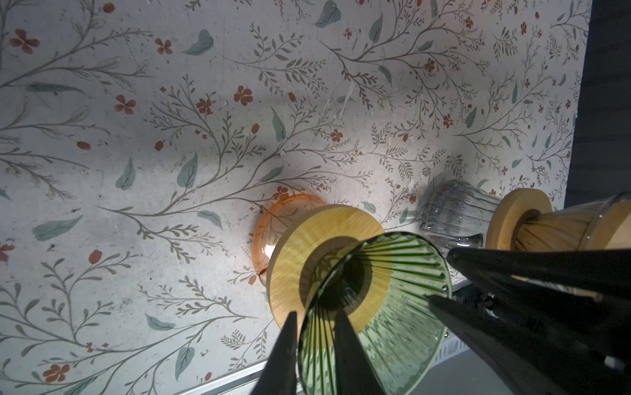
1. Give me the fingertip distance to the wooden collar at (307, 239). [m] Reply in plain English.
Distance from the claw tips to the wooden collar at (307, 239) is estimated at 0.059 m.
